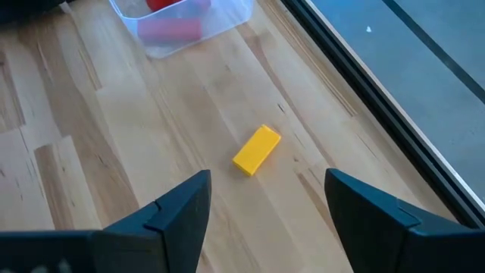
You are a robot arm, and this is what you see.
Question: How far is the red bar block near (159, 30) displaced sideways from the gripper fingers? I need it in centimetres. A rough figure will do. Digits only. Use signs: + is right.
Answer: -12

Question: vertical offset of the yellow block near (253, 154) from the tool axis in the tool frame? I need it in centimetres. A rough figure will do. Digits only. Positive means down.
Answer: 7

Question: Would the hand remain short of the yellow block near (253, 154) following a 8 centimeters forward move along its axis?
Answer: yes

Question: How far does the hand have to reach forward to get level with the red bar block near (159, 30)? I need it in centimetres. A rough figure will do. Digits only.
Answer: 24

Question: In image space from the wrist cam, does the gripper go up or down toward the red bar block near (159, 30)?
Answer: up

